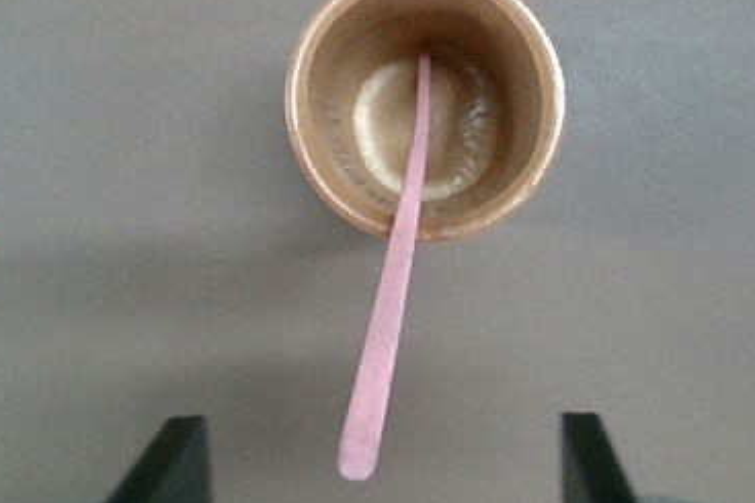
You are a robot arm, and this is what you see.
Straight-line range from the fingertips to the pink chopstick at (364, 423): 0.012 m.
